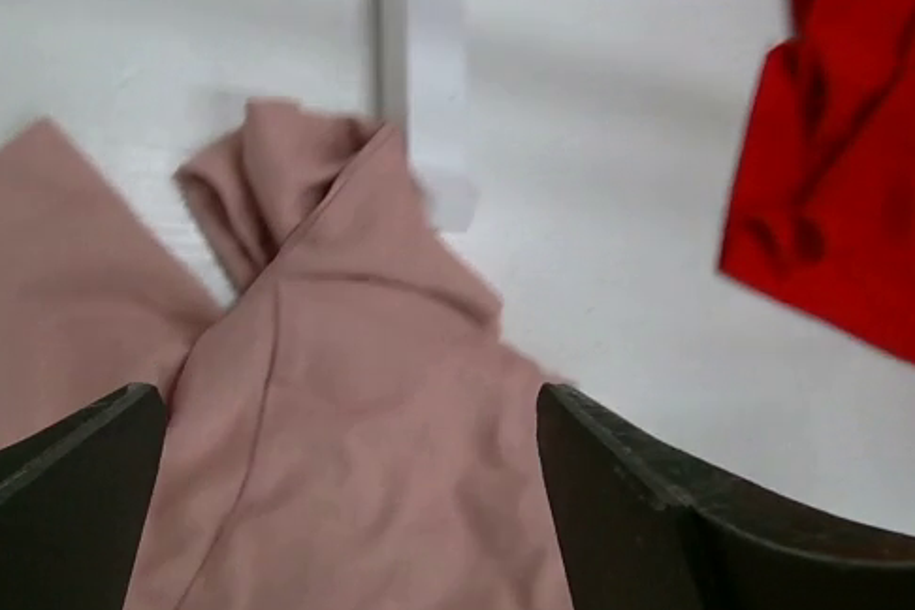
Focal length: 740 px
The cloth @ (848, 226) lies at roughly 40.2 centimeters from the camera.
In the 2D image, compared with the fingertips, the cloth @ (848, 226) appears higher.
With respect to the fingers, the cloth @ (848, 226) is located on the right.
